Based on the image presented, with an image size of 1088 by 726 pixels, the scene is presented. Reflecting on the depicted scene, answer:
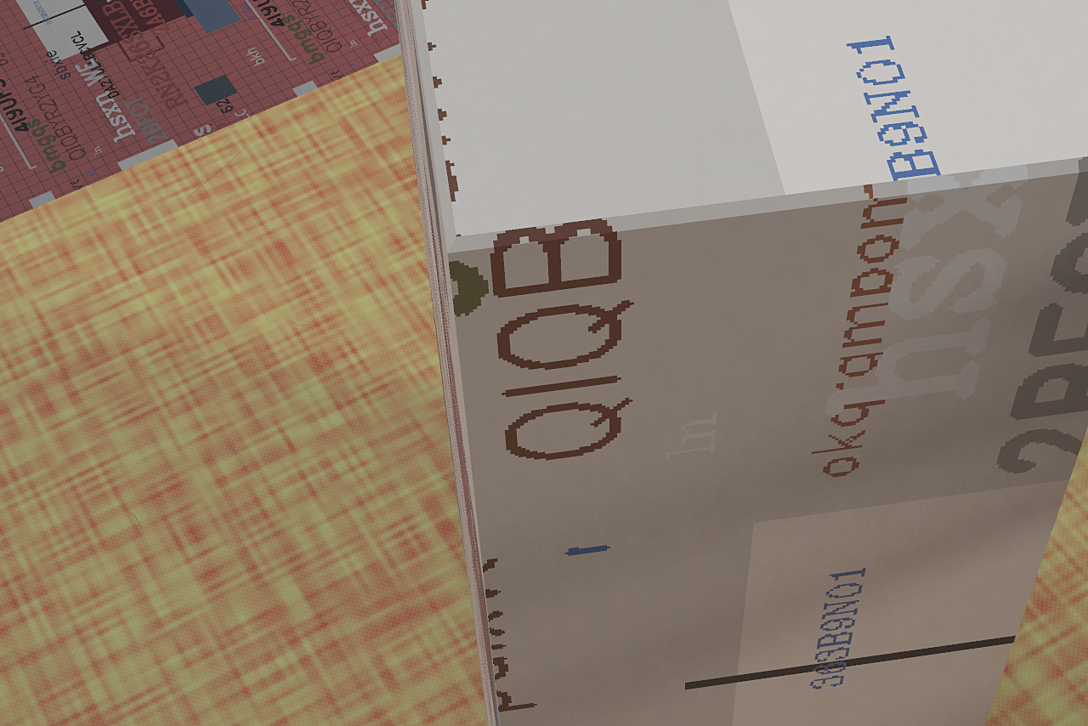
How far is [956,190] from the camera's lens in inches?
5.53

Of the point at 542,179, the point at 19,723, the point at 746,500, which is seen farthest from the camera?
the point at 19,723

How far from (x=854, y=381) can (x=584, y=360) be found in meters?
0.024

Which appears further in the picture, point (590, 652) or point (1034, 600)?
point (1034, 600)

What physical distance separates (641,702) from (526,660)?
1.7cm

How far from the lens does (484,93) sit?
0.481 ft

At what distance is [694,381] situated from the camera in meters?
0.155

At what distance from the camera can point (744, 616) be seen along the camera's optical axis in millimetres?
188

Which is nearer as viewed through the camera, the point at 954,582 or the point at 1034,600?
the point at 954,582

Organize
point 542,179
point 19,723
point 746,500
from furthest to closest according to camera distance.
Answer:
point 19,723
point 746,500
point 542,179

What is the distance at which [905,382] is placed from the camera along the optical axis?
0.159m

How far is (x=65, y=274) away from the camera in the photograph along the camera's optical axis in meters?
0.544

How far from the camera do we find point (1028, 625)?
46.5 cm

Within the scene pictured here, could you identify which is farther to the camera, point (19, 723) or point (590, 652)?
point (19, 723)

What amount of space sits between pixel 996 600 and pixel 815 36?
0.232 ft

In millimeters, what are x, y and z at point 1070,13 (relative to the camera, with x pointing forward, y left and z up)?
(150, -42, 28)

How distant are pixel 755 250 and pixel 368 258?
0.408 metres

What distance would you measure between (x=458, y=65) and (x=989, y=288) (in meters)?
0.046

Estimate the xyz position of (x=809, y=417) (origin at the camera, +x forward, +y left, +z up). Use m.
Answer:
(0.161, -0.023, -0.005)

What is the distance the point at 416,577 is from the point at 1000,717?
148 millimetres

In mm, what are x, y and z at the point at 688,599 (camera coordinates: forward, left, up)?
(183, -14, -23)

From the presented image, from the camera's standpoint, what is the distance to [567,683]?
19.4 cm

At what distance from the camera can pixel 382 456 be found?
0.502m
